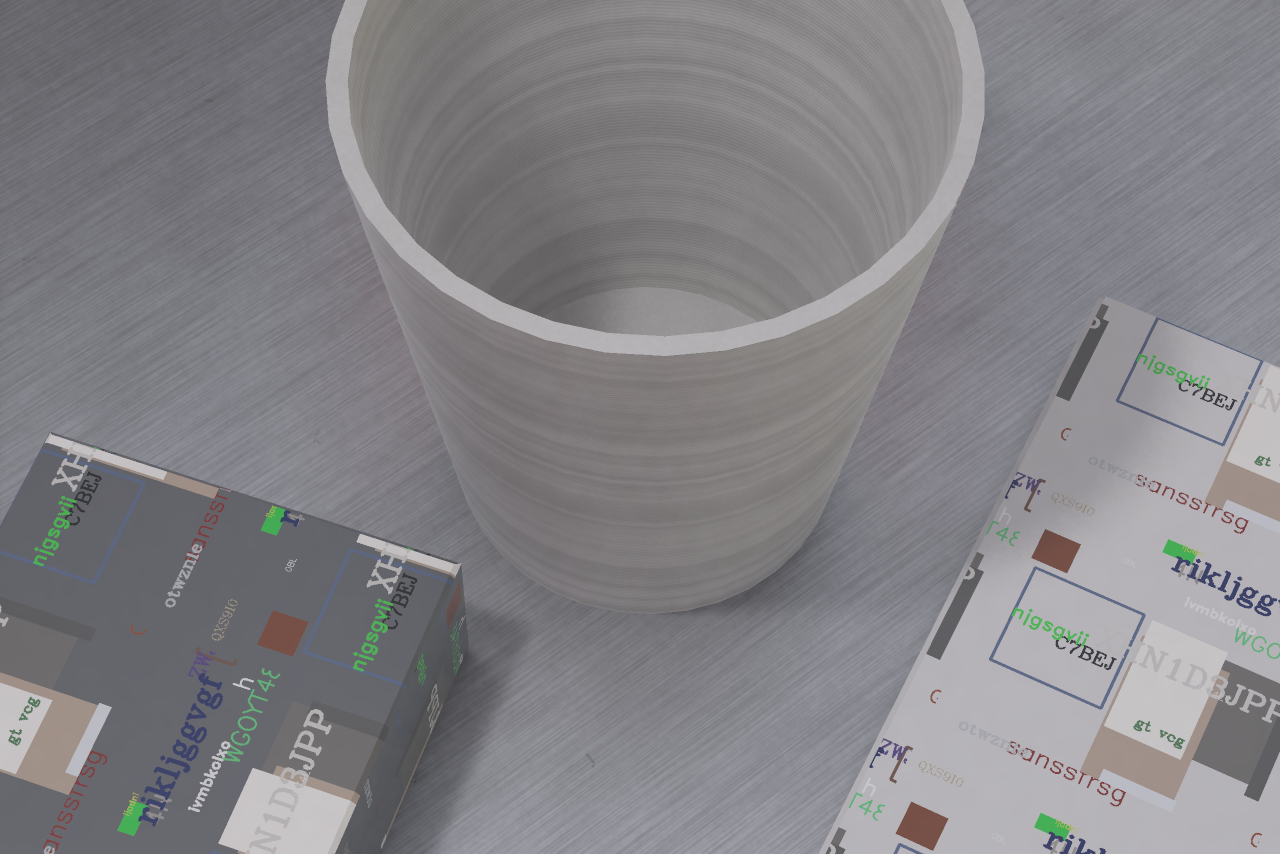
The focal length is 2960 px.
Operator: Straight-line distance, the cup at (653, 234) to pixel (823, 235)?
Options: 3.4 cm | 1.6 cm
Robot: 3.4 cm
Operator: What depth would a depth sensor at the camera report for the cup at (653, 234)?
Options: 49.0 cm | 28.1 cm
Robot: 49.0 cm
Operator: Depth reading at pixel (1214, 429)?
Options: 23.9 cm | 47.8 cm | 12.0 cm | 95.5 cm
Robot: 47.8 cm
Operator: How distant is pixel (4, 847) from pixel (1214, 429)?
Options: 20.1 cm | 9.6 cm | 41.9 cm | 87.4 cm
Robot: 20.1 cm
Operator: the depth at pixel (843, 813)?
Options: 44.4 cm | 153.8 cm | 82.7 cm | 23.9 cm
Robot: 44.4 cm
Operator: More than 33 cm between the camera and pixel (946, 723)?
Options: Yes | No
Robot: Yes
Operator: Pixel (286, 596) and pixel (946, 723): distance?
Options: 10.2 cm | 14.6 cm
Robot: 10.2 cm
Operator: Need to know if pixel (150, 144) is further from the camera than pixel (4, 847).
Options: Yes | No
Robot: Yes
